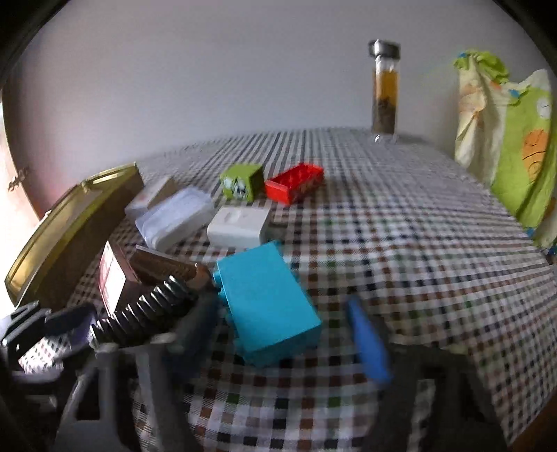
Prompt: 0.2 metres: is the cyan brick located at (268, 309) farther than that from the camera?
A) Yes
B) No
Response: B

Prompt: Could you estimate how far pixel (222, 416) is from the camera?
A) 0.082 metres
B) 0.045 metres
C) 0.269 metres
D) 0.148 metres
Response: A

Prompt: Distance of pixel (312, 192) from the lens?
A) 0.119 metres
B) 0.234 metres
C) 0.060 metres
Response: B

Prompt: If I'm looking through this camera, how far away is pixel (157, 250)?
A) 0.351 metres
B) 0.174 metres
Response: B

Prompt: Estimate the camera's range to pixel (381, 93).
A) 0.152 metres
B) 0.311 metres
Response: B

